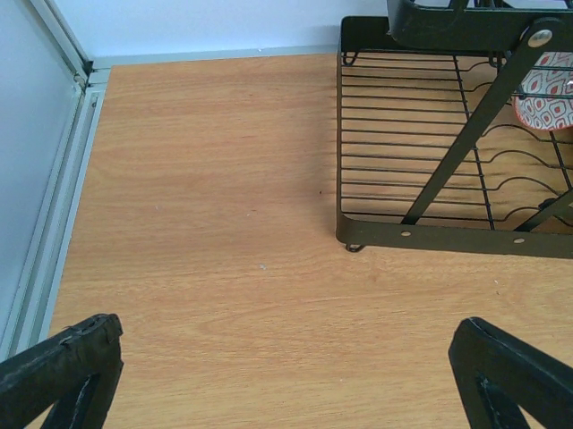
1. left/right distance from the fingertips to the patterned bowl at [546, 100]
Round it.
Close to 0.25 m right.
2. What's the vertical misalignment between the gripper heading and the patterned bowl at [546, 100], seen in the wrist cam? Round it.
That's 0.02 m up, gripper frame.
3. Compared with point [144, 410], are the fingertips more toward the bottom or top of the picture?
The fingertips are nearer the top of the picture than point [144, 410].
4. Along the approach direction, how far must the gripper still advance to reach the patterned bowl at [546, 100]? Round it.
About 0.28 m, forward only.
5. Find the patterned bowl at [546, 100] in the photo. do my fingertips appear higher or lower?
In the photo, the fingertips appear lower than the patterned bowl at [546, 100].
